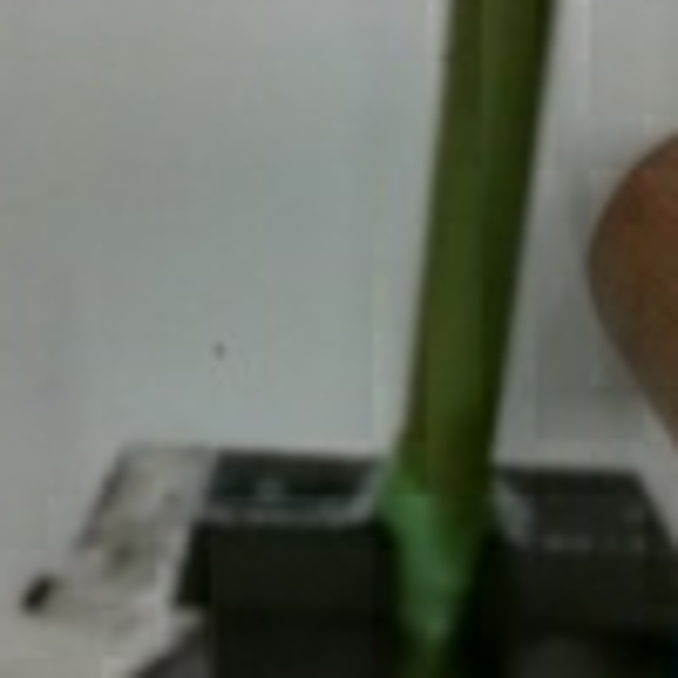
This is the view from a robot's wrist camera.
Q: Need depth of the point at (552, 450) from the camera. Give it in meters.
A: around 0.365 meters
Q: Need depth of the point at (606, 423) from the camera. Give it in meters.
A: around 0.360 meters
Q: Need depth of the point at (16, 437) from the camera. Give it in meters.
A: around 0.370 meters
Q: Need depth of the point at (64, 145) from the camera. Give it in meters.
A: around 0.333 meters
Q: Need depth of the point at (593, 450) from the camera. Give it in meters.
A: around 0.364 meters
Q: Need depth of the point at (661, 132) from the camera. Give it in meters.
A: around 0.325 meters
